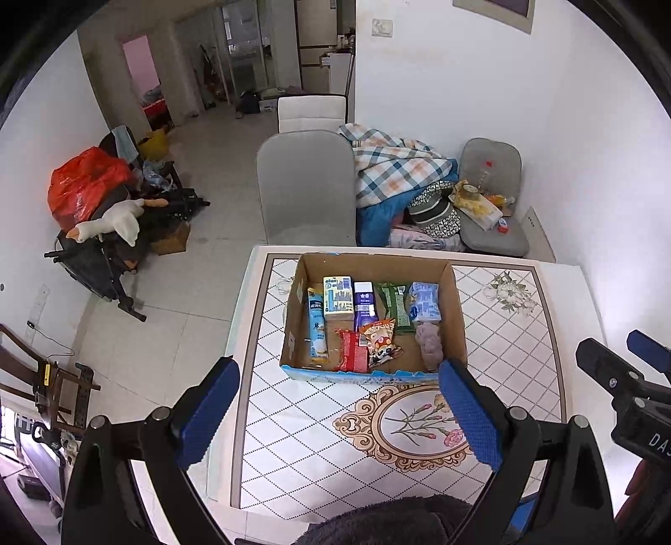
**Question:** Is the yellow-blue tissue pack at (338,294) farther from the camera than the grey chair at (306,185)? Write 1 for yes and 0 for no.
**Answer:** 0

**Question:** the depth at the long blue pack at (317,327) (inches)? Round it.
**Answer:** ~21 in

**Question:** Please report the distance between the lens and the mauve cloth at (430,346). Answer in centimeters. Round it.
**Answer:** ~47 cm

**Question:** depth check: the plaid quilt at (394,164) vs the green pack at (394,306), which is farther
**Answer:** The plaid quilt

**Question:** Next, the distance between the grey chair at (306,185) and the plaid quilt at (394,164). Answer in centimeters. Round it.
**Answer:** ~38 cm

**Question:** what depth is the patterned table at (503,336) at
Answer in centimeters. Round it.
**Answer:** ~53 cm

